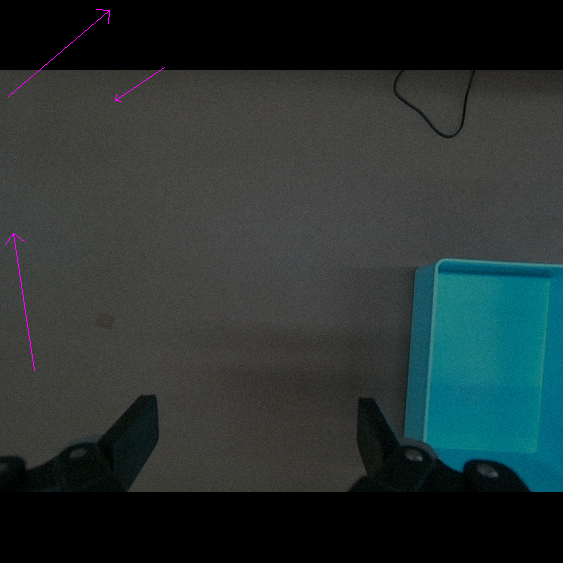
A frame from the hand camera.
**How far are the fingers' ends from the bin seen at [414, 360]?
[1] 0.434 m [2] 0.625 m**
1

